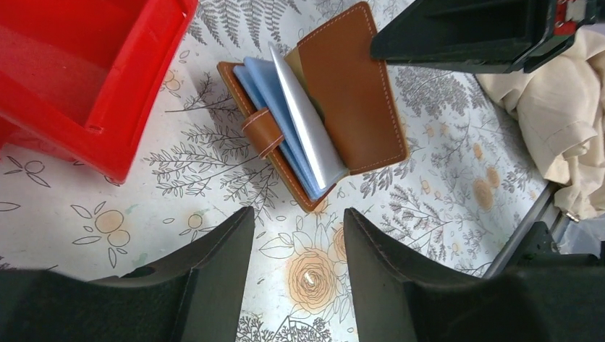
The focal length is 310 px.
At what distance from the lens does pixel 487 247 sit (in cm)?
33.8

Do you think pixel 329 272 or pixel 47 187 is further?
pixel 329 272

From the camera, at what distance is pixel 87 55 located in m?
0.173

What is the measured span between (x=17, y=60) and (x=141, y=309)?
176mm

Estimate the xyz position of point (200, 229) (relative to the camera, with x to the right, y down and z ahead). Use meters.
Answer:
(-0.060, 0.034, 0.181)

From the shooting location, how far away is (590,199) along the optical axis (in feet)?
1.570

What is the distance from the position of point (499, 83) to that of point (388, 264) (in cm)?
44.6

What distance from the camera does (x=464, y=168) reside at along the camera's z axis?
35.7 centimetres

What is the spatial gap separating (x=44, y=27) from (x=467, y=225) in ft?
1.242

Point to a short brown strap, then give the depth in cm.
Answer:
(262, 132), 17.2 cm

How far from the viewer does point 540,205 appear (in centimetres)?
43.9

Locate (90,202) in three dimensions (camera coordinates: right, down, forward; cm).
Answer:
(-10.7, 1.6, 15.6)

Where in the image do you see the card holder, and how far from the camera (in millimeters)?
[357, 92], 199 millimeters

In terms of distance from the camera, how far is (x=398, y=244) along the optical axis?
0.320ft

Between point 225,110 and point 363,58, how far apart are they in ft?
0.317

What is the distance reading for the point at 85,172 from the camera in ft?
0.519

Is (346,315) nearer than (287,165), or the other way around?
(287,165)

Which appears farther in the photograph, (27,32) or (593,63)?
(593,63)

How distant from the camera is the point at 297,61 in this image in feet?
0.693
